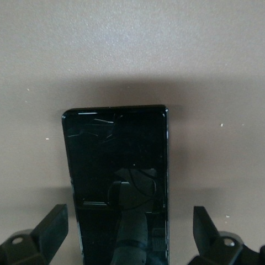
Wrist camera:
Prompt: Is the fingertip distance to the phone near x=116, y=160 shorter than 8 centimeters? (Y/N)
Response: Y.

